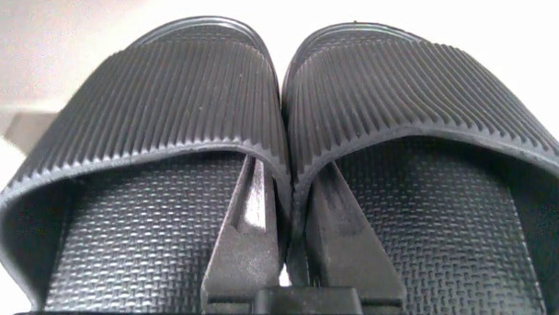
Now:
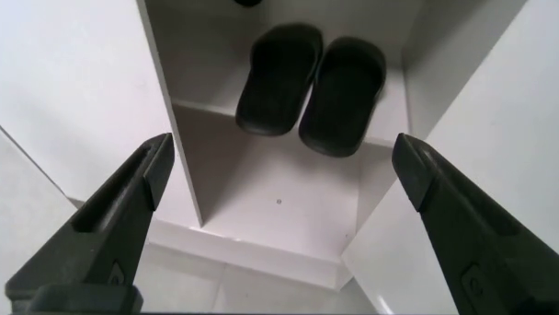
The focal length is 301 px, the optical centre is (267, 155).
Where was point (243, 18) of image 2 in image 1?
out of view
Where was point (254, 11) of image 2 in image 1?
out of view
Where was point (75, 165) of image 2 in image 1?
out of view
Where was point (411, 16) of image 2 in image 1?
out of view
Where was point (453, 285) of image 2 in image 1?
on the gripper
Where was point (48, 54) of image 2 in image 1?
out of view
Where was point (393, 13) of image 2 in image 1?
out of view
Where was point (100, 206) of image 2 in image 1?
on the gripper
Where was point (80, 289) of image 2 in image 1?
on the gripper
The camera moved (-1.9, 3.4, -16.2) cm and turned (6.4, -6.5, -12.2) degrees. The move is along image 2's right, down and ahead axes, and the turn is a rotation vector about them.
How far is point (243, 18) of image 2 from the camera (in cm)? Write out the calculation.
Same point in image 1: out of view, so can't triangulate
Depth by eye ≈ 49.2 cm
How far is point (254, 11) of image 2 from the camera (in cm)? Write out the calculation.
Same point in image 1: out of view, so can't triangulate
Depth by eye ≈ 48.3 cm
